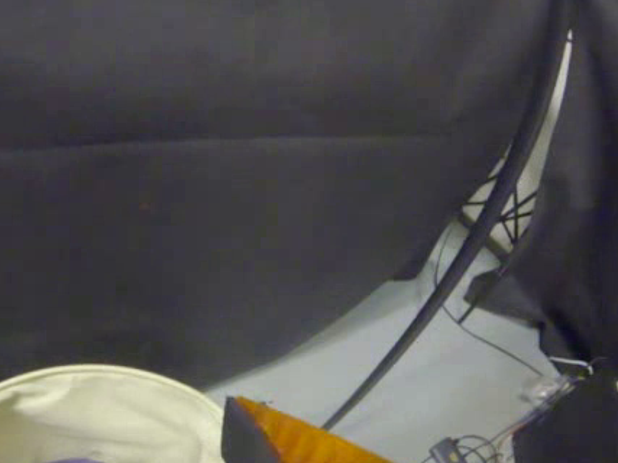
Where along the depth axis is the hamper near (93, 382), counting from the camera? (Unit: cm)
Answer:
42.4cm
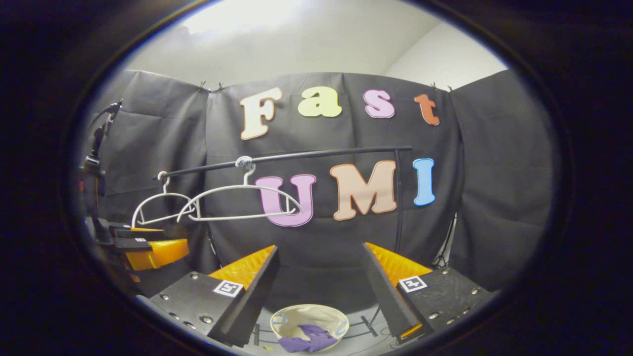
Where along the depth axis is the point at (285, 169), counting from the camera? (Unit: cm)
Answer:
77.8cm
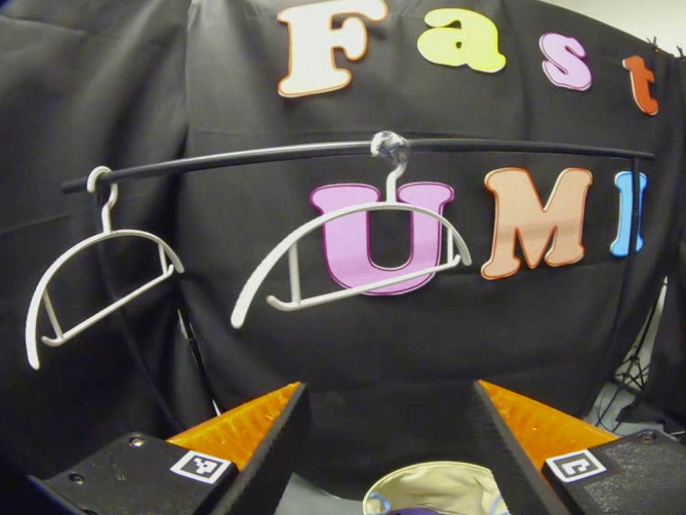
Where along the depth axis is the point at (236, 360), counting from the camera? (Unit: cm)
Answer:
72.9cm
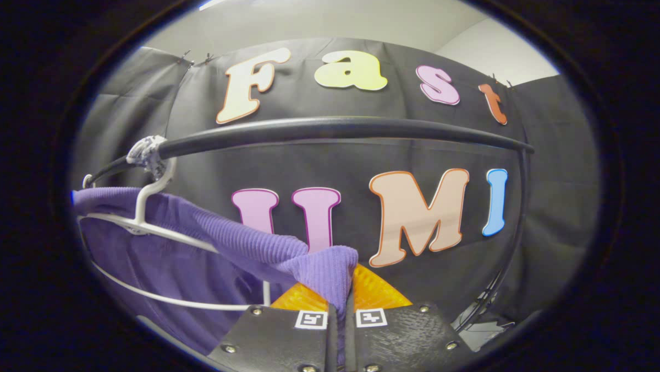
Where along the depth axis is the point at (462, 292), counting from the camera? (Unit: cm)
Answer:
44.7cm
